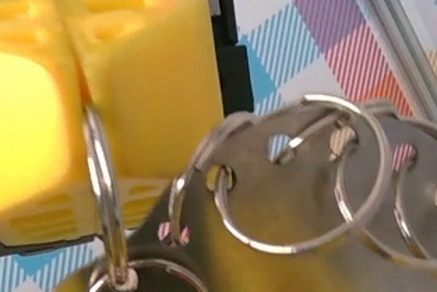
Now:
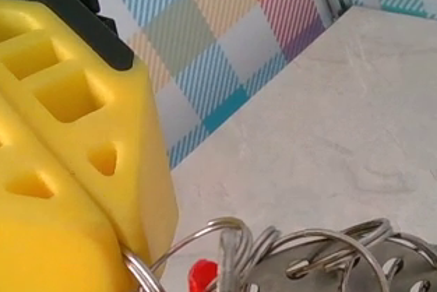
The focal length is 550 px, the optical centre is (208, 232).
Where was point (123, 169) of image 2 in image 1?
moved
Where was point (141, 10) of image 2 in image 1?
hidden
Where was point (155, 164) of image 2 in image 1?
moved
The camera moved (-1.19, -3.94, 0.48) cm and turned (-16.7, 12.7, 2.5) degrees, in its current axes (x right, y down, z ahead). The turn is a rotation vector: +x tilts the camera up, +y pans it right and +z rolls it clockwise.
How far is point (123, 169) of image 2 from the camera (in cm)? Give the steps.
In image 1: it moved, so can't triangulate
Depth by eye ≈ 8.2 cm
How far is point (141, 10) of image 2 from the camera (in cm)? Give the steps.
In image 1: hidden, so can't triangulate
Depth by eye ≈ 73.4 cm
